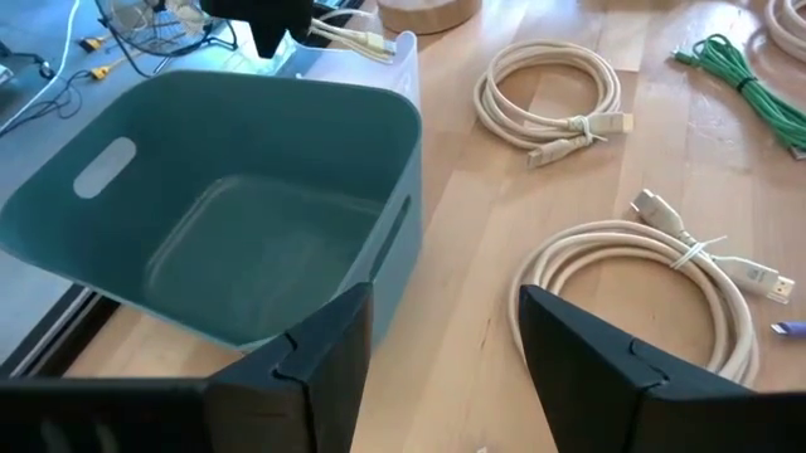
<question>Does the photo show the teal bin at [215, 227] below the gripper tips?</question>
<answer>No.</answer>
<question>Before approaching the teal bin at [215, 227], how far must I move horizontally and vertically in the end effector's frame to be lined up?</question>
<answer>The gripper should go 19.4 cm to the left and 7.5 cm down.</answer>
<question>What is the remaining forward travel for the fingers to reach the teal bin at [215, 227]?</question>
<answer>27.1 cm ahead.</answer>
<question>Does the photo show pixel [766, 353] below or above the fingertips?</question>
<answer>Pixel [766, 353] appears below the fingertips in the photo.</answer>
